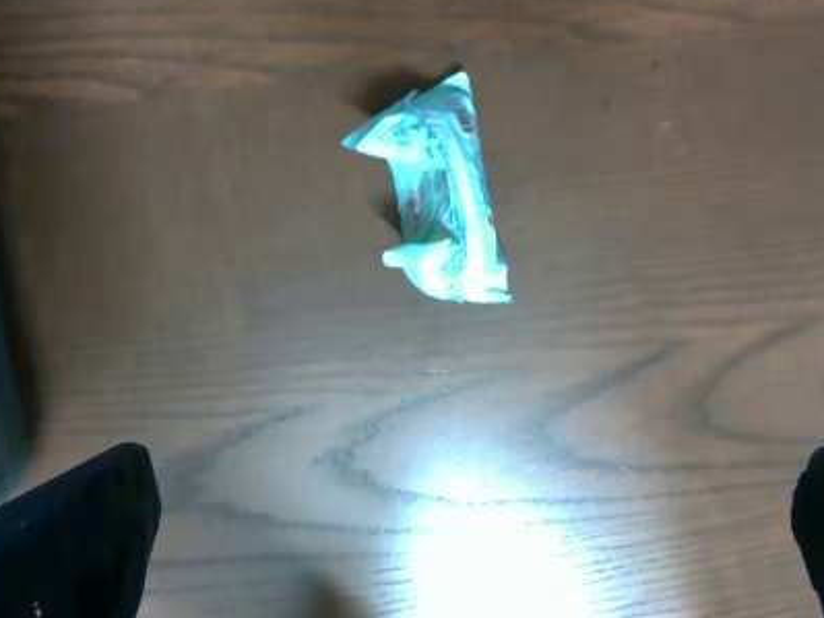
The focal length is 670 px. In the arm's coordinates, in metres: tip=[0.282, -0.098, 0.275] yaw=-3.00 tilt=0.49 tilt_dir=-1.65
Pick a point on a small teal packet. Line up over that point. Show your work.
Small teal packet: pixel (422, 133)
Where the gripper would land: (409, 319)
Gap right in the image: about 0.005 m
Gap up in the image: about 0.102 m
Image right, in the arm's axes = (cos(yaw), sin(yaw)) = (cos(-3.00), sin(-3.00)) = (-0.990, -0.141)
Image up, in the arm's axes = (-sin(yaw), cos(yaw)) = (0.141, -0.990)
Move = gap right * image right + gap up * image up = 0.005 * (-0.990, -0.141) + 0.102 * (0.141, -0.990) = (0.009, -0.102) m
New position = tip + move = (0.282, -0.098) + (0.009, -0.102) = (0.291, -0.200) m
Distance to move = sqrt(0.009^2 + (-0.102)^2) = 0.102 m
Already lined up (within 0.02 m)? 0.102 >= 0.02, so no
